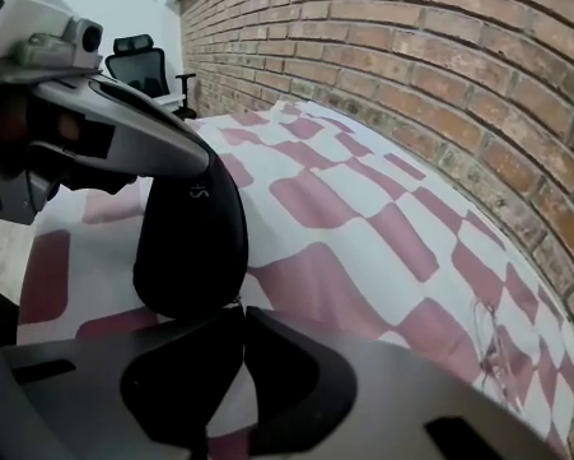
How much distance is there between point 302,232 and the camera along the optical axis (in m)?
0.170

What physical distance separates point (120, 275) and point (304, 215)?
0.546 ft

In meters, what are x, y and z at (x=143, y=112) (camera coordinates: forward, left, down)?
(0.083, 0.084, -0.070)

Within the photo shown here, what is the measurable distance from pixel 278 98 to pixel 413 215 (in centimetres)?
62.4

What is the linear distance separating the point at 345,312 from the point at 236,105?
3.445 ft

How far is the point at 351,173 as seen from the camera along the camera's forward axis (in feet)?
0.831

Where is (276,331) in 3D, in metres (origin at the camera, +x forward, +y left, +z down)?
(0.082, 0.003, 0.046)

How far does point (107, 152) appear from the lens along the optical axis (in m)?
0.069

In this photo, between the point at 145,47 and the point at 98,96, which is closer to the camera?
the point at 98,96

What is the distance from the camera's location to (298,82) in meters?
0.510

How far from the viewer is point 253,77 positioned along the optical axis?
66.0 centimetres

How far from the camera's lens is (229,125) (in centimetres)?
32.0

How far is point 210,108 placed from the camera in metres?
1.141

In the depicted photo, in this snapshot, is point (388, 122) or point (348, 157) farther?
point (388, 122)

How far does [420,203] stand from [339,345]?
25.6 cm

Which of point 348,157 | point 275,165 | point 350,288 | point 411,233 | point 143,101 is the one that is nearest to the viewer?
point 143,101

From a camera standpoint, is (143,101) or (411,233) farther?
(411,233)

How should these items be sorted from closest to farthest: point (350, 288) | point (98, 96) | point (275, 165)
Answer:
point (98, 96), point (350, 288), point (275, 165)

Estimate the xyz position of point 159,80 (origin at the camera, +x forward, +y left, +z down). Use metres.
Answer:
(1.107, 1.015, -1.250)

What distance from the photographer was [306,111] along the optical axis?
0.433 metres

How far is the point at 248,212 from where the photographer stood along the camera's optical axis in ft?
0.586

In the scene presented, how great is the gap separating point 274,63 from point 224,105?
549mm

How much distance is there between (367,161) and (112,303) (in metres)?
0.358
